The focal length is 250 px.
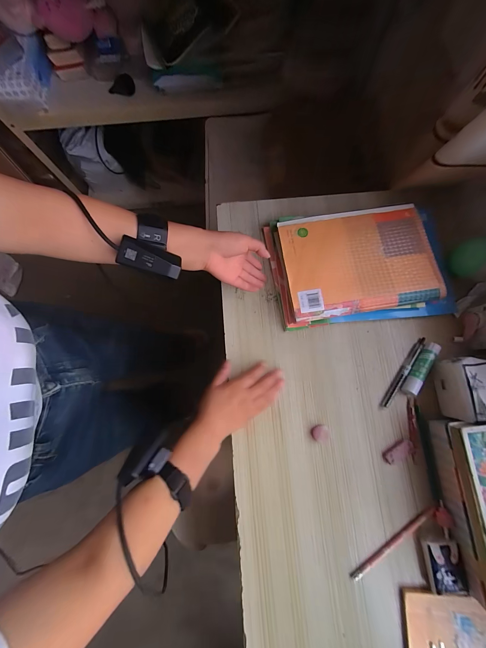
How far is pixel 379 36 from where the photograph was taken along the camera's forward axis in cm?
70.9

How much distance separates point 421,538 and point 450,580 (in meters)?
0.05

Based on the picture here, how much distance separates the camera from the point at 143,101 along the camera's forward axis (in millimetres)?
952

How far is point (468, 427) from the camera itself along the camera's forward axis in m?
0.35

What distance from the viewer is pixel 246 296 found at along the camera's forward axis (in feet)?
1.55

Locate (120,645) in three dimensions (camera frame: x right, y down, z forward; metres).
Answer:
(-0.470, 1.231, 0.965)

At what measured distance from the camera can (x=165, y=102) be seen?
94.9cm

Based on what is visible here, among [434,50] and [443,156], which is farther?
[434,50]

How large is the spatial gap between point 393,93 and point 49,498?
143.0cm

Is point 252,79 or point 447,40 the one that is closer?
point 447,40

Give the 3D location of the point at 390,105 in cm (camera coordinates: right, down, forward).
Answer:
(45.3, -67.0, 77.3)

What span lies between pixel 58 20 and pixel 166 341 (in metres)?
1.10

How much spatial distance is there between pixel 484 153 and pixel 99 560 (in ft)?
2.26

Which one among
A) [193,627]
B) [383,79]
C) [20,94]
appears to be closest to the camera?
[383,79]

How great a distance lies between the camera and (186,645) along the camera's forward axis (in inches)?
35.95

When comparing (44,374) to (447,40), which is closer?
(44,374)

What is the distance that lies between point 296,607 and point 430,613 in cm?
19.0

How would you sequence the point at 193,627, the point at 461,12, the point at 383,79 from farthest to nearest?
the point at 193,627, the point at 383,79, the point at 461,12

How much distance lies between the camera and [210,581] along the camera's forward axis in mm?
988

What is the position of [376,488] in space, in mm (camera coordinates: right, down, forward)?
(216, 266, 406)

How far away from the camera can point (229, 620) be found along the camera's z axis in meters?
0.90

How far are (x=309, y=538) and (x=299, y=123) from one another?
1.18 metres

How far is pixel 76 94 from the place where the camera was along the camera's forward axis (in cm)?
96.9
